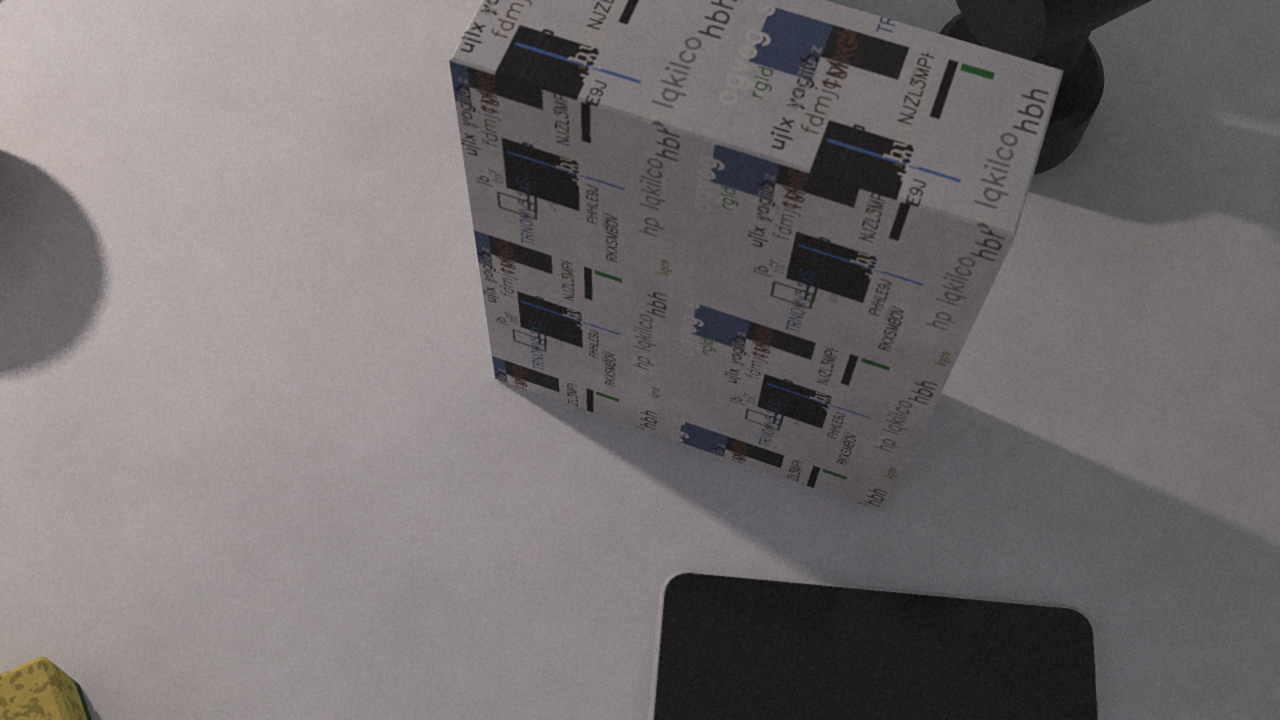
Is the box at (742, 217) further away from the camera than the surface at (1103, 19)? Yes or no? Answer: No.
Where along the depth axis is the surface at (448, 430), counting from the camera in inches? Answer: 22.3 inches.
Figure out whether the surface at (565, 311) or the surface at (501, 145) is nearer the camera. Answer: The surface at (501, 145).
How far off is the surface at (542, 135) from the box at (742, 217) in inches? Answer: 2.4 inches.
I want to know how far the surface at (1103, 19) is from the surface at (1030, 515). Report lengths in inches. Answer: 7.5 inches.
How far from the camera would you say the surface at (841, 0) is in inches? Answer: 26.3 inches.
Checking: how far is the surface at (841, 0) from the surface at (565, 311) in inches? Answer: 9.8 inches.
How far does the surface at (1030, 515) lie from the point of view of this shot in inches? Answer: 21.9 inches.
